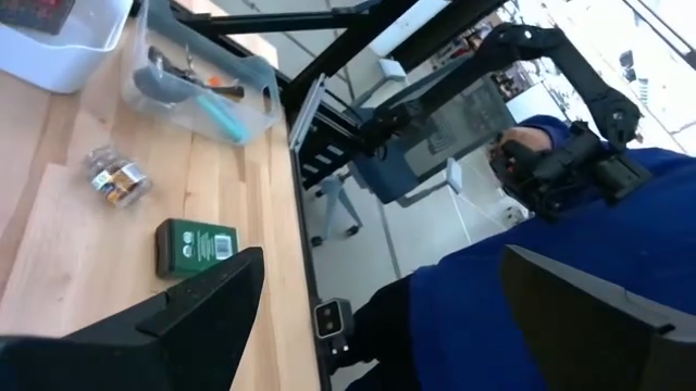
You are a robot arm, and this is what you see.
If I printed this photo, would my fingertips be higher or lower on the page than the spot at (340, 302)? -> Higher
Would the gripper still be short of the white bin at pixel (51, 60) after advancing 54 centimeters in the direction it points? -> No
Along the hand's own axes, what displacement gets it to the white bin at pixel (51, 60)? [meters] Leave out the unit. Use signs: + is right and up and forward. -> -0.292, 0.066, 0.255
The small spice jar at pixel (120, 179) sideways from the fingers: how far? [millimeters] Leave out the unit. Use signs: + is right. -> -248
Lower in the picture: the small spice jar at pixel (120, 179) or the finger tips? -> The finger tips
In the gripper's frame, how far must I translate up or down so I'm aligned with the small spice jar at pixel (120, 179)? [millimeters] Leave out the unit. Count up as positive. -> -48
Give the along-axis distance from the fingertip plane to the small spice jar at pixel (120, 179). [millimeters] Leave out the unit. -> 246
